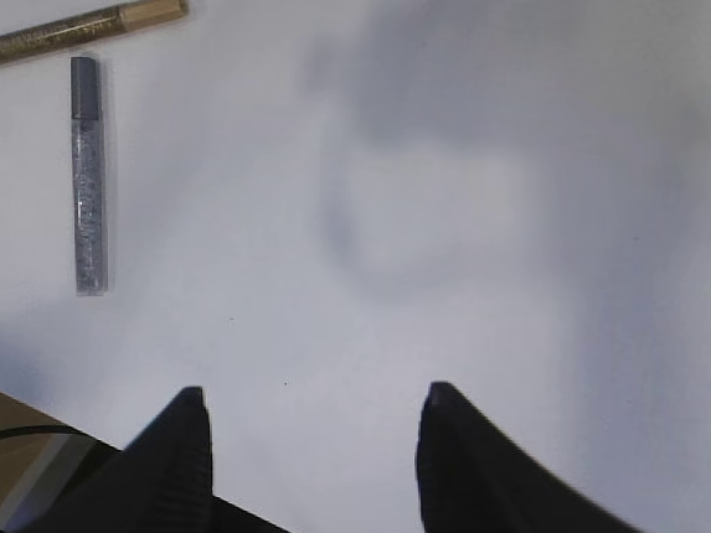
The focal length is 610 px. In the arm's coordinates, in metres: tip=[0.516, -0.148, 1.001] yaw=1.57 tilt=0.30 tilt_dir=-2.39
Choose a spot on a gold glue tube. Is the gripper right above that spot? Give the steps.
Gold glue tube: at (20, 40)
Going straight down, the gripper lands at: (384, 241)
Offset right in the picture ≈ -0.200 m
Offset up in the picture ≈ 0.105 m
Picture right, in the arm's axes = (cos(yaw), sin(yaw)) = (cos(1.57), sin(1.57)) = (0.001, 1.000)
Picture up, in the arm's axes = (-sin(yaw), cos(yaw)) = (-1.000, 0.001)
Move = offset right * picture right + offset up * picture up = -0.200 * (0.001, 1.000) + 0.105 * (-1.000, 0.001) = (-0.105, -0.200) m
Target = tip + move = (0.516, -0.148) + (-0.105, -0.200) = (0.411, -0.348) m
Length of the move = sqrt((-0.105)^2 + (-0.200)^2) = 0.226 m
Lined up (within 0.02 m)? 0.226 >= 0.02, so no
